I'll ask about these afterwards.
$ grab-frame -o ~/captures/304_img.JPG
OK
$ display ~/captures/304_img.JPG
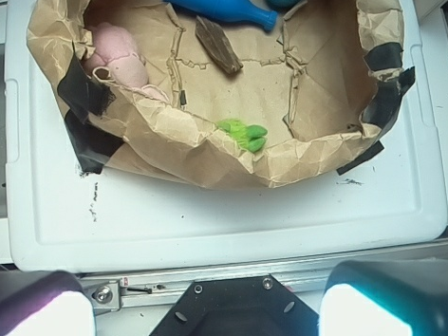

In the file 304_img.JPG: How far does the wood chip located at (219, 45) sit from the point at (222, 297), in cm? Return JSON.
{"answer_cm": 22.6}
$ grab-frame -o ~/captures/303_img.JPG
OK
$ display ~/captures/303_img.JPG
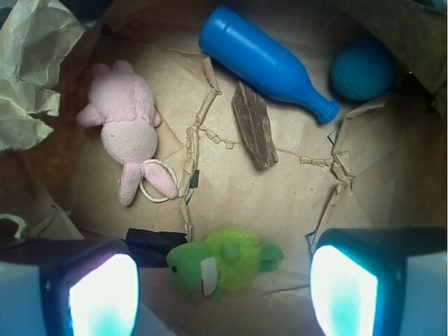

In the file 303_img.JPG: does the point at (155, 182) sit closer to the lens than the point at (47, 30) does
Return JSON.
{"answer": false}
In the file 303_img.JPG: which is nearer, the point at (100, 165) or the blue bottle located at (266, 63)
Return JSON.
{"answer": "blue bottle located at (266, 63)"}
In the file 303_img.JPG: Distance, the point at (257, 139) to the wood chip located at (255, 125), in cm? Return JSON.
{"answer_cm": 1.1}
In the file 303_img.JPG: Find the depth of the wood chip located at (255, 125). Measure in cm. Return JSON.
{"answer_cm": 16.2}
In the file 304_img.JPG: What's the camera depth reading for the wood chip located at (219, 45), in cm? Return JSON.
{"answer_cm": 29.0}
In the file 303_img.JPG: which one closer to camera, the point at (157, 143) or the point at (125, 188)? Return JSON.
{"answer": "point at (125, 188)"}
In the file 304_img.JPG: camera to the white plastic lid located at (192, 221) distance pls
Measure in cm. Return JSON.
{"answer_cm": 28.5}
